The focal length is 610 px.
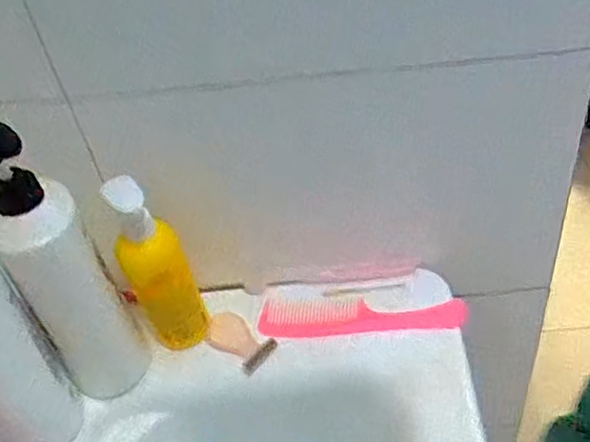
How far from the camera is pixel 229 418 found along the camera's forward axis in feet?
1.988

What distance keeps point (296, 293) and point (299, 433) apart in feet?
0.472

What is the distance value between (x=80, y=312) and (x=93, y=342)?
0.033 meters

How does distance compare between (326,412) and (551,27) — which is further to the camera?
(326,412)

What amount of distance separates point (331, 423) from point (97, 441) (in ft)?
0.717

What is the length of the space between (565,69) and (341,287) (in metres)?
0.311

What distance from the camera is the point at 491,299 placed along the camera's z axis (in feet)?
2.344

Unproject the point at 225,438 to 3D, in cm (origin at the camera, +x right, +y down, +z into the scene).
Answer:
(-6.6, 21.1, 60.0)

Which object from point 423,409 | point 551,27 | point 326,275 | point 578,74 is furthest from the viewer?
point 326,275

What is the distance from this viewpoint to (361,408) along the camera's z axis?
0.600 m

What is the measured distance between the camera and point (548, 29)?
45.7 centimetres

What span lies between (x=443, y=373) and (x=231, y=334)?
8.54 inches

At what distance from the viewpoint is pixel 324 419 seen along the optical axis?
0.601 meters

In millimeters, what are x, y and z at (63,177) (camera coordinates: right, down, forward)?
(-213, -40, 593)

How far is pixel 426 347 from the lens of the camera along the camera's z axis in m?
0.592

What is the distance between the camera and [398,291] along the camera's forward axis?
65.5cm

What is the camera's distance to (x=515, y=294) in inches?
27.83

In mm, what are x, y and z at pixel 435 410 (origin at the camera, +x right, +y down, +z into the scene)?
(137, 185, 585)

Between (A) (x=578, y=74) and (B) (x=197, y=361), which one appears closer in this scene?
(A) (x=578, y=74)

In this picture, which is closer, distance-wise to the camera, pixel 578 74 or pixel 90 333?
pixel 578 74

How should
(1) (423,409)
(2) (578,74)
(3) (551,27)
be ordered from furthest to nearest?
(1) (423,409), (2) (578,74), (3) (551,27)

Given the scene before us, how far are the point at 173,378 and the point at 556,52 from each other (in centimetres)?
46.5

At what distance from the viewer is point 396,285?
2.145 feet
